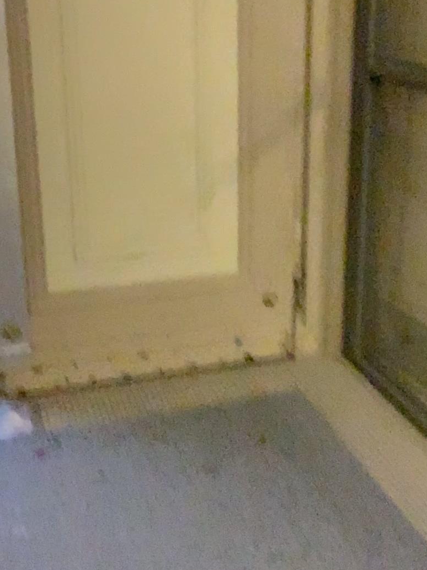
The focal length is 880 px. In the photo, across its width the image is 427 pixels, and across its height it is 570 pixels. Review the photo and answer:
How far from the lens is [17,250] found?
117 inches

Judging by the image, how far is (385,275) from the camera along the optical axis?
10.7ft

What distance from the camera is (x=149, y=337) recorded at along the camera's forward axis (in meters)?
3.21

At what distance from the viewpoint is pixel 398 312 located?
3.27 metres

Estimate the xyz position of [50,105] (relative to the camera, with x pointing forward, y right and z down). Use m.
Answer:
(2.87, -0.53, -0.58)

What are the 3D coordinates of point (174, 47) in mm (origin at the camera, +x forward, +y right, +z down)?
(2916, -131, -795)

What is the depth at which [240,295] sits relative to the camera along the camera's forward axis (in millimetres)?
3251

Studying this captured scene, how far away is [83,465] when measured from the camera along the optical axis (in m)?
2.83

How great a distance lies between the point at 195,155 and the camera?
3053 millimetres

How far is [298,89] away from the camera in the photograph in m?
3.09

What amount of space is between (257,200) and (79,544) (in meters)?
1.33

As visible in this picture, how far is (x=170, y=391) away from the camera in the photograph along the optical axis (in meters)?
3.24

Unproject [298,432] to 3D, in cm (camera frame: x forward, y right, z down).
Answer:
(300, 29, 50)

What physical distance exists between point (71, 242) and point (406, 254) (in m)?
1.21
